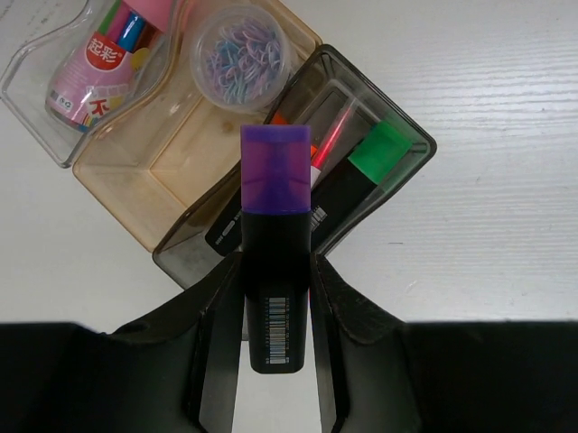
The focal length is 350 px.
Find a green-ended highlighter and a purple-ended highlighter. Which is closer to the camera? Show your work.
Green-ended highlighter: pixel (362, 171), depth ≈ 22.1 cm
Purple-ended highlighter: pixel (275, 152), depth ≈ 12.0 cm
Depths: 12.0 < 22.1
Answer: purple-ended highlighter
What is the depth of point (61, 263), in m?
0.32
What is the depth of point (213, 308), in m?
0.09
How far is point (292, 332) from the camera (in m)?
0.14
